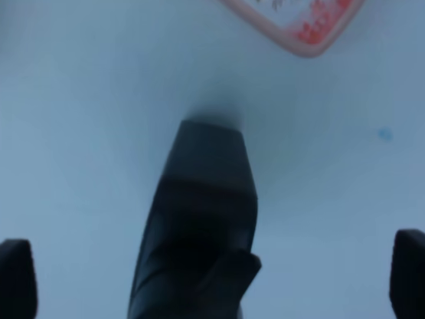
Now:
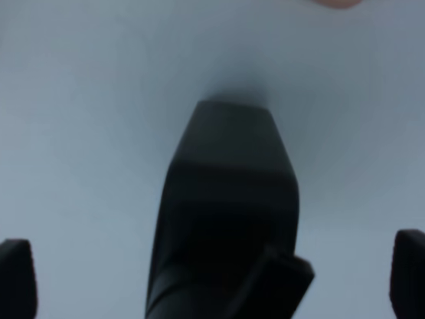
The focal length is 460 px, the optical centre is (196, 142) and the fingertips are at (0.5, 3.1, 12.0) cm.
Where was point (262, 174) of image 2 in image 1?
[230, 190]
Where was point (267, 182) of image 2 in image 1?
[234, 196]
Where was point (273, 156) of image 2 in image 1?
[241, 175]
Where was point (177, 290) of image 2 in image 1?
[159, 274]
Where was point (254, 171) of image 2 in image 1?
[224, 187]
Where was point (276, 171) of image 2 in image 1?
[243, 189]
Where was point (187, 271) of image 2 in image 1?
[167, 261]
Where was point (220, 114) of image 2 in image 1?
[201, 135]
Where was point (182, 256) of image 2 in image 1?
[165, 249]
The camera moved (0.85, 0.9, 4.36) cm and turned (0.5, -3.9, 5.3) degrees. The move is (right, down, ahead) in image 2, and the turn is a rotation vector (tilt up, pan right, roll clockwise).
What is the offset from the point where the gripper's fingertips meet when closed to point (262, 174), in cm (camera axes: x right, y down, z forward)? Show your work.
Same point in image 1: (230, 190)
Lens distortion: small, but the point shifts too little to triangulate reliably
Depth by eye ≈ 12.8 cm
Right of the camera = (x - centre x) * depth / focal length = (262 - 196) * 12.8 / 460 = 1.8 cm
Down from the camera = (y - centre y) * depth / focal length = (174 - 142) * 12.8 / 460 = 0.9 cm
Offset = (right, down, depth) - fingertips = (1.8, 0.9, 12.8) - (0.5, 3.1, 12.0) = (1.3, -2.2, 0.8) cm
Would the fingertips close on that exact spot? no
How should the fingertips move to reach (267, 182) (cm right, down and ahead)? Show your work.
Same point in image 1: (234, 196)
Lens distortion: small, but the point shifts too little to triangulate reliably
Depth by eye ≈ 12.7 cm
Right of the camera = (x - centre x) * depth / focal length = (267 - 196) * 12.7 / 460 = 2.0 cm
Down from the camera = (y - centre y) * depth / focal length = (182 - 142) * 12.7 / 460 = 1.1 cm
Offset = (right, down, depth) - fingertips = (2.0, 1.1, 12.7) - (0.5, 3.1, 12.0) = (1.5, -2.0, 0.7) cm
Would the fingertips close on that exact spot? maybe
